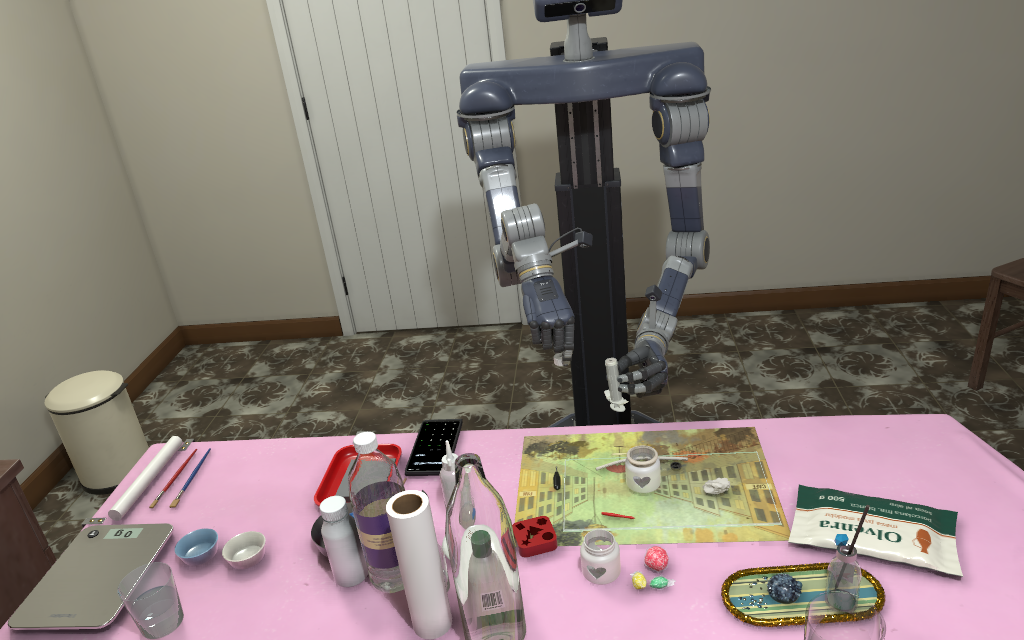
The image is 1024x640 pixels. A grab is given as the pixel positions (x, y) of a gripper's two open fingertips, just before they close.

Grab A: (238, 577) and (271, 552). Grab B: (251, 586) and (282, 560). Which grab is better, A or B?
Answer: A

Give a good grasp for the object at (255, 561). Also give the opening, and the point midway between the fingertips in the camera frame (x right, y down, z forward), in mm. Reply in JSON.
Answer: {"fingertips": [[227, 580], [278, 551]], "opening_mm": 87, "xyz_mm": [-408, 388, 1228]}

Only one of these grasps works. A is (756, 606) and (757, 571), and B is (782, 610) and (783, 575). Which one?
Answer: B

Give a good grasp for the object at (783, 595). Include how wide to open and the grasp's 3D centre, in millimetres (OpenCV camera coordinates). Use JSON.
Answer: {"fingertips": [[759, 588], [809, 598]], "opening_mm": 66, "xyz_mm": [372, 373, 1062]}

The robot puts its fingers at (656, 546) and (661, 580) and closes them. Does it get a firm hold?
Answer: Yes

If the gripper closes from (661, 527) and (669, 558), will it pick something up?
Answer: No

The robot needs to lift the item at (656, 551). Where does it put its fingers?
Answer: [[636, 563], [675, 564]]

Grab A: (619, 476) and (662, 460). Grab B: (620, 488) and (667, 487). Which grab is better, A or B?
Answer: A

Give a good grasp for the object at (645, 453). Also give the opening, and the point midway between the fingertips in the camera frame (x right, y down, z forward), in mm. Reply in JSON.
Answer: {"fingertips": [[620, 469], [665, 468]], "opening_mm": 74, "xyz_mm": [217, 248, 1291]}

